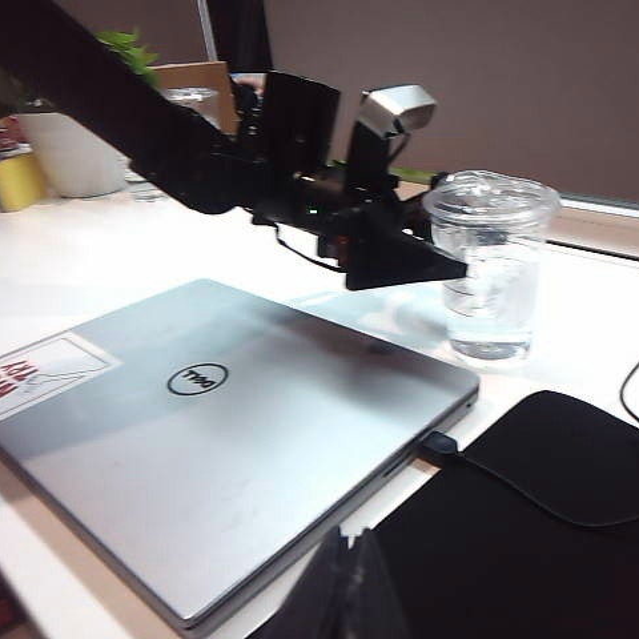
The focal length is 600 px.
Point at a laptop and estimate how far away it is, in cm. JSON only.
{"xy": [208, 425], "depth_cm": 36.6}
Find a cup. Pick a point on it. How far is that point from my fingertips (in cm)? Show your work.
Where the fingertips would meet: pixel (353, 553), depth ≈ 9.6 cm
Cup: pixel (489, 216), depth ≈ 39.2 cm
Ahead = object depth − fingertip depth = 39.2 − 9.6 = 29.6 cm
Right of the fingertips ≈ 6.1 cm
Down from the fingertips ≈ -10.3 cm
Straight-line distance = √(ahead² + right² + down²) = √(29.6² + 6.1² + (-10.3)²) = 31.9 cm
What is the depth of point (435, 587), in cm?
26.7
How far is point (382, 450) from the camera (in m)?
0.335
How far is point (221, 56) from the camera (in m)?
1.232
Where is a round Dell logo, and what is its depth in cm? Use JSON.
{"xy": [199, 378], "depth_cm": 41.5}
